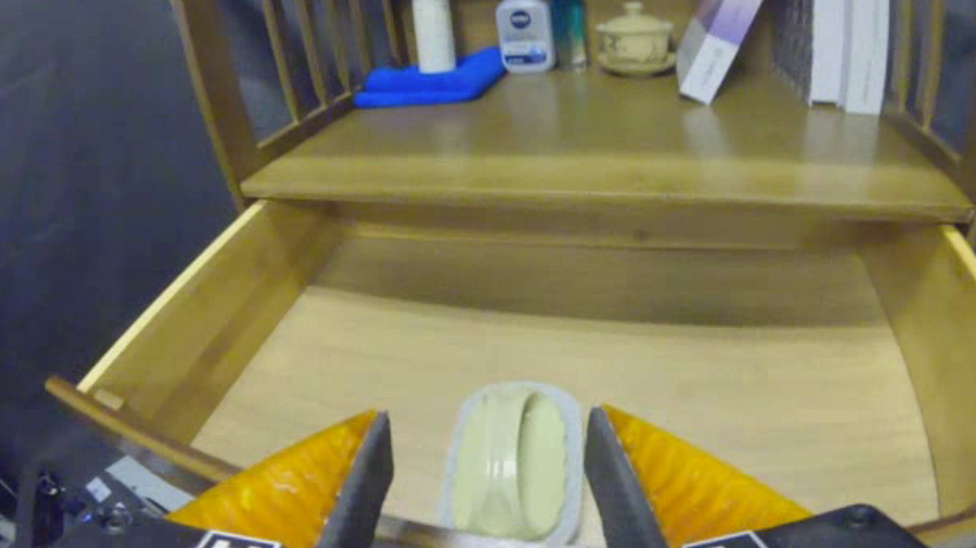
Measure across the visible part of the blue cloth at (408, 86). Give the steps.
Actual size ≈ 16.4 cm
Endpoints: (356, 96), (503, 69)
Apparent size = √((503 - 356)² + (96 - 69)²) = 149 px
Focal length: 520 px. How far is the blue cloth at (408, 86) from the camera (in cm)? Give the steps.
Depth = focal length · actual size / apparent size = 520 · 16.4 / 149 = 57.2 cm
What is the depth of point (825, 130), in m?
0.34
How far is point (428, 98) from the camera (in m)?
0.51
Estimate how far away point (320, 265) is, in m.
0.46
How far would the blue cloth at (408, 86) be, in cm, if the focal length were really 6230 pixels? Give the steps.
Depth = focal length · actual size / apparent size = 6230 · 16.4 / 149 = 685.7 cm
